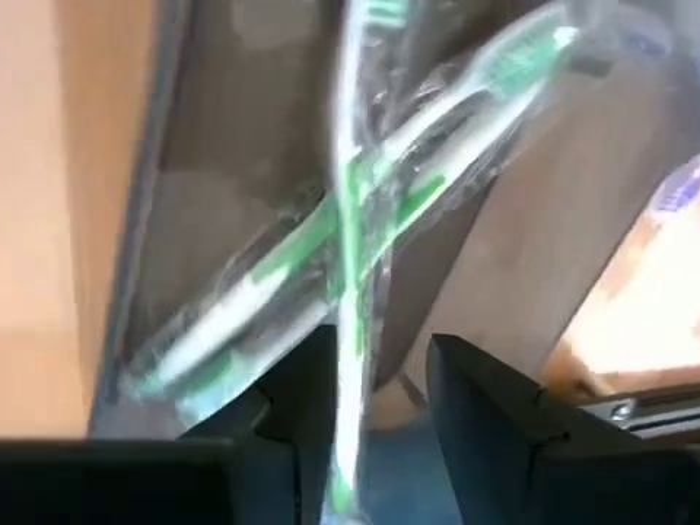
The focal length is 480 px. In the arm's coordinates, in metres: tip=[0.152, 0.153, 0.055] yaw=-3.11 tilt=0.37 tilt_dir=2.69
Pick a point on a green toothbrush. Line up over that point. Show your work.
Green toothbrush: pixel (346, 219)
Going straight down, the gripper lands at: (307, 225)
Offset right in the picture ≈ 0.013 m
Offset up in the picture ≈ 0.002 m
Picture right, in the arm's axes = (cos(yaw), sin(yaw)) = (cos(-3.11), sin(-3.11)) = (-1.000, -0.032)
Picture up, in the arm's axes = (-sin(yaw), cos(yaw)) = (0.032, -1.000)
Move = offset right × picture right + offset up × picture up = 0.013 × (-1.000, -0.032) + 0.002 × (0.032, -1.000) = (-0.013, -0.002) m
Goal = tip + move = (0.152, 0.153) + (-0.013, -0.002) = (0.139, 0.151) m
Length of the move = √((-0.013)² + (-0.002)²) = 0.013 m
Already lined up (within 0.02 m)? 0.013 < 0.02, so yes
